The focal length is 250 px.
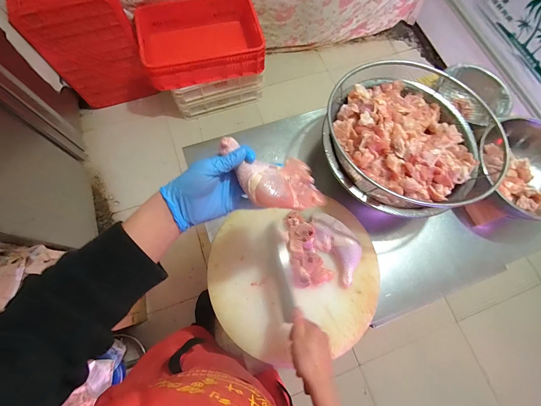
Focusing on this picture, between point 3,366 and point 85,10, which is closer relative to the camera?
point 3,366

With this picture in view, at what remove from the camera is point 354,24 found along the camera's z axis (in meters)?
1.802

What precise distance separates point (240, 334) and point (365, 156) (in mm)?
489

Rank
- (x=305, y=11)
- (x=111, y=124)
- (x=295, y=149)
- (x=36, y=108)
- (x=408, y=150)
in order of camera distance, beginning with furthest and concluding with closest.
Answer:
(x=305, y=11) → (x=111, y=124) → (x=36, y=108) → (x=295, y=149) → (x=408, y=150)

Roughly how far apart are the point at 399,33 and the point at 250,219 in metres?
2.119

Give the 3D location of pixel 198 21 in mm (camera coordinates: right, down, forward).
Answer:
(-420, -1062, 1497)

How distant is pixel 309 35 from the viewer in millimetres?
1760

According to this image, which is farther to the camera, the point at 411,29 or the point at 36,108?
the point at 411,29

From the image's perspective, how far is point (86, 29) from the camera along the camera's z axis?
3.947 ft

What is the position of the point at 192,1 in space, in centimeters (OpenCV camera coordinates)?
(-42.9, -110.7, 140.6)

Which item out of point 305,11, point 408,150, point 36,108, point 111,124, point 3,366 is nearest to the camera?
point 3,366

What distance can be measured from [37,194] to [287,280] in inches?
44.01

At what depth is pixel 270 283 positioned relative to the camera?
60.4cm

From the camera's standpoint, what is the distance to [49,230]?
103.1 centimetres

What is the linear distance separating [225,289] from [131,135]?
1.351 metres

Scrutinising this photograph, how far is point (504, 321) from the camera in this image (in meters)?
1.381

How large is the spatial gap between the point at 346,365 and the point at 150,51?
202.0 cm

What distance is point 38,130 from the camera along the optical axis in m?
1.186

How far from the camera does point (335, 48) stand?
194.5cm

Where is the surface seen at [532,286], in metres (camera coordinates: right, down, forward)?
(1.466, 0.464, 1.422)

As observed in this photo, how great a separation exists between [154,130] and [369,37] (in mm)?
1717

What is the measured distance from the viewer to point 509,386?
128.3cm

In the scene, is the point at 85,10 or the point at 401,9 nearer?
the point at 85,10
